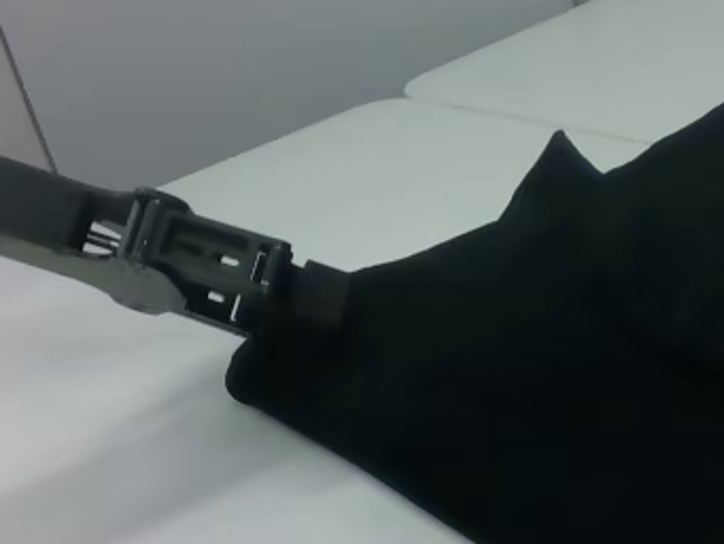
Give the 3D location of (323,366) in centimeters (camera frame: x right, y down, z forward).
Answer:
(-1.4, 3.5, 47.9)

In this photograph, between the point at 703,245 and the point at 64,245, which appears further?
the point at 703,245

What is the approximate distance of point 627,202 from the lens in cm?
55.7

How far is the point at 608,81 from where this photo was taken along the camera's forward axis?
2.447 ft

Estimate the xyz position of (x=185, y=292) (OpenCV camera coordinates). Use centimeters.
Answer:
(-5.9, 0.7, 43.7)

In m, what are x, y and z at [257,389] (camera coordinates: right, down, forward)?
(-0.038, 0.043, 0.476)

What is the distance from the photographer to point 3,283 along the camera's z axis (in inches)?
27.38

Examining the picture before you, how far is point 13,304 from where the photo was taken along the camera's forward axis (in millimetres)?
660

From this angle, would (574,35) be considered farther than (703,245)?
Yes

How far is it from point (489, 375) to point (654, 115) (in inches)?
10.79

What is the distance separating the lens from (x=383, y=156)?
2.393 ft

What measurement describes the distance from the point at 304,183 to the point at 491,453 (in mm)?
343

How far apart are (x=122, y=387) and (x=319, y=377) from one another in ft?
0.333

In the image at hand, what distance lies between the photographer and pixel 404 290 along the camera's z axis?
1.722 ft

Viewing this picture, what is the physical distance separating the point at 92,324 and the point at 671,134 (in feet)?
0.963

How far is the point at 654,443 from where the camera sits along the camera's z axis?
38.6 centimetres

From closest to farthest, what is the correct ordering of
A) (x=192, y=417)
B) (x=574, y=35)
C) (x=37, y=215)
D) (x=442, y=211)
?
1. (x=37, y=215)
2. (x=192, y=417)
3. (x=442, y=211)
4. (x=574, y=35)

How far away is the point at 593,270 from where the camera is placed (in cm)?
50.2

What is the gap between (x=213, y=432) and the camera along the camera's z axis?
0.476m

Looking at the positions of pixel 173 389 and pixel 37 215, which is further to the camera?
pixel 173 389

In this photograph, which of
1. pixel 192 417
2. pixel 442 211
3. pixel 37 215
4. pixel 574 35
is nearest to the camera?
pixel 37 215

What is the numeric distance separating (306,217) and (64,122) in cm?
28.7

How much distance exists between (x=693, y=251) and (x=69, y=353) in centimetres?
27.6
